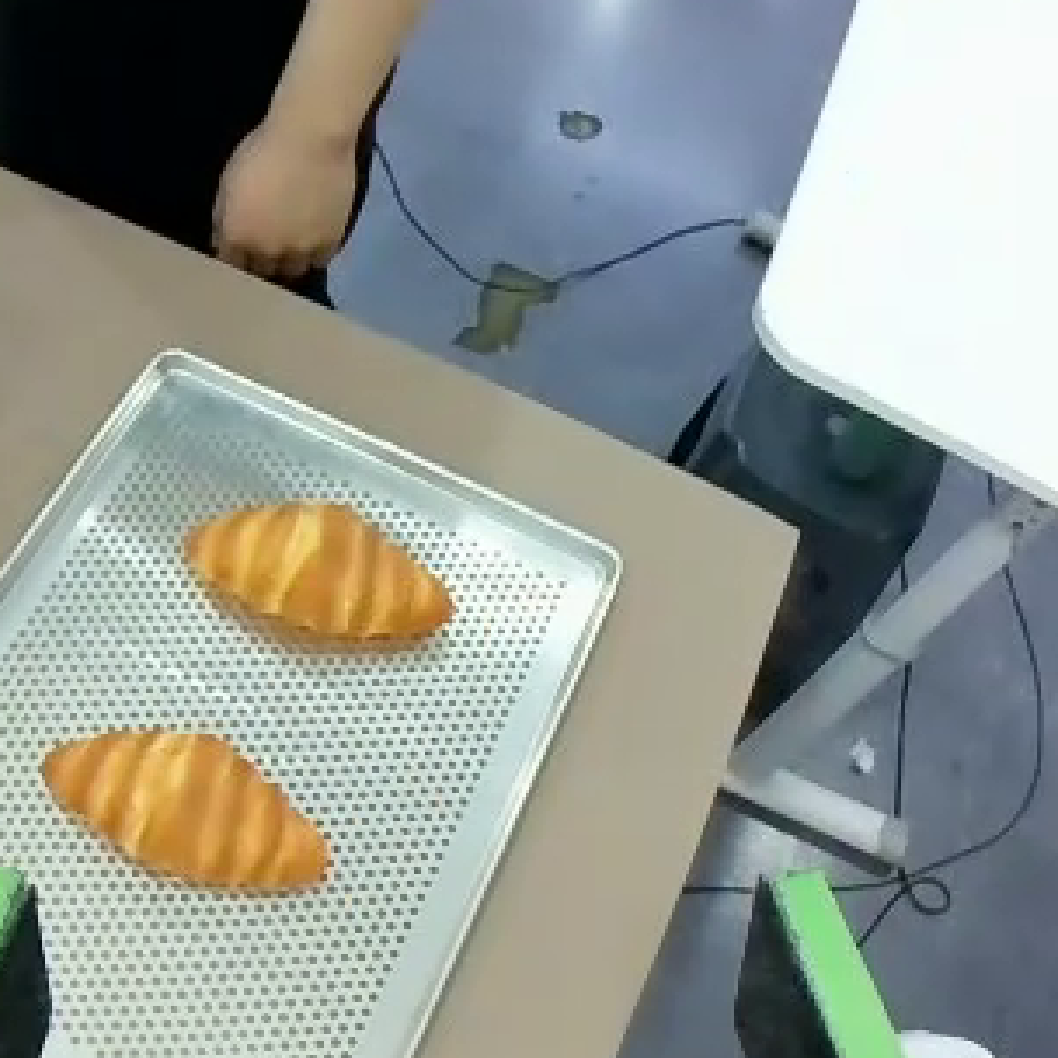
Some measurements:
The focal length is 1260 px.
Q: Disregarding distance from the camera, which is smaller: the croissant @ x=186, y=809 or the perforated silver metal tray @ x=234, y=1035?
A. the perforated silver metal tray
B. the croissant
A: B
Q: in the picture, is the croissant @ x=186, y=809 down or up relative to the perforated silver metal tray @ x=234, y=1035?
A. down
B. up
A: B
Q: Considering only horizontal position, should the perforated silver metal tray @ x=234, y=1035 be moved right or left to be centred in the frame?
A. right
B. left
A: A
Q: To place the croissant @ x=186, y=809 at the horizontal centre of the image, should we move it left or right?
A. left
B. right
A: B
